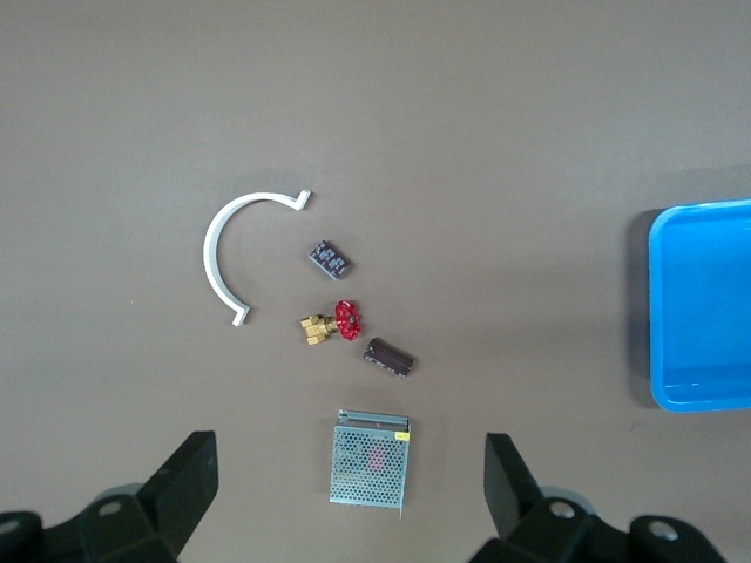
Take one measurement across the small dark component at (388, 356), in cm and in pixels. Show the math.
Real span: about 6.1 cm
Edge pixels: (367, 346), (409, 367)
Apparent span = sqrt((409 - 367)^2 + (367 - 346)^2) = 47 px
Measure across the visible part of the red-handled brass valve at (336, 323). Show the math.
Real span: about 7.3 cm
Edge pixels: (306, 335), (359, 315)
Apparent span = sqrt((359 - 306)^2 + (335 - 315)^2) = 57 px
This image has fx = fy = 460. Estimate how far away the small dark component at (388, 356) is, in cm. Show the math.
Depth = focal length * real span / apparent span = 460 * 6.1 / 47 = 59.7 cm
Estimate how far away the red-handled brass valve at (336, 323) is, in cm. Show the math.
Depth = focal length * real span / apparent span = 460 * 7.3 / 57 = 58.9 cm
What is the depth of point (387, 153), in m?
0.58
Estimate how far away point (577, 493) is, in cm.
63.0
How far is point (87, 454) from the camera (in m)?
0.65
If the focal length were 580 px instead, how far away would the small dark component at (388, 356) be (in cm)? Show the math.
Depth = focal length * real span / apparent span = 580 * 6.1 / 47 = 75.3 cm
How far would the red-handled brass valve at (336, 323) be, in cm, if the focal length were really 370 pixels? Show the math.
Depth = focal length * real span / apparent span = 370 * 7.3 / 57 = 47.4 cm
